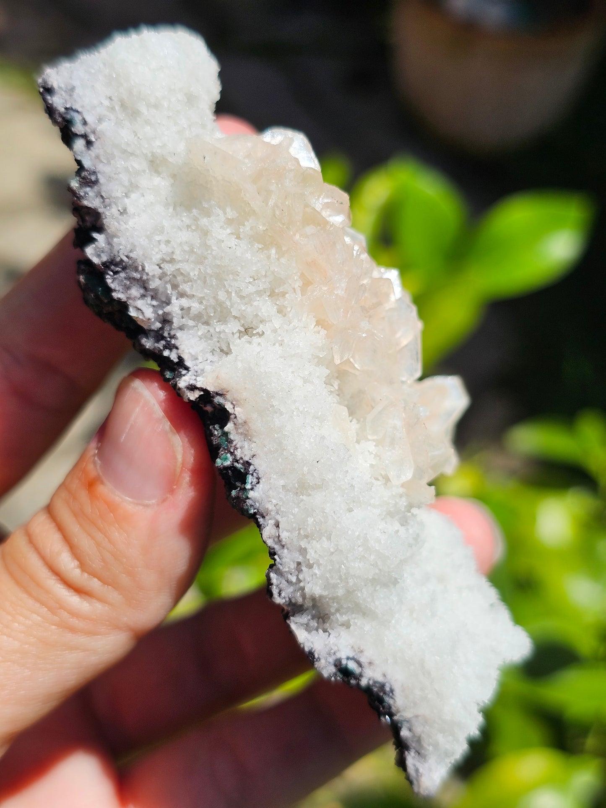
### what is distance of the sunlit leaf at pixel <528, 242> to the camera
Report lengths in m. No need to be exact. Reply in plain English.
The estimated depth of the sunlit leaf at pixel <528, 242> from the camera is 0.29 m.

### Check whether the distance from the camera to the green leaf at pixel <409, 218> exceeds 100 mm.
Yes.

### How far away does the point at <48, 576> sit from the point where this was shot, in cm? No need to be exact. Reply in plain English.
Along the camera's viewing axis, the point at <48, 576> is 18 cm out.

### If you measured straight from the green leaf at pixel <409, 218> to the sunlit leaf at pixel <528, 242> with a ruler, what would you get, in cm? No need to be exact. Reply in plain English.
Between the green leaf at pixel <409, 218> and the sunlit leaf at pixel <528, 242>, the distance is 4 cm.

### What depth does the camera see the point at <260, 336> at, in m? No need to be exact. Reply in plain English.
The point at <260, 336> appears at a camera distance of 0.18 m.

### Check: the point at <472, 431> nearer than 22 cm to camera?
No.

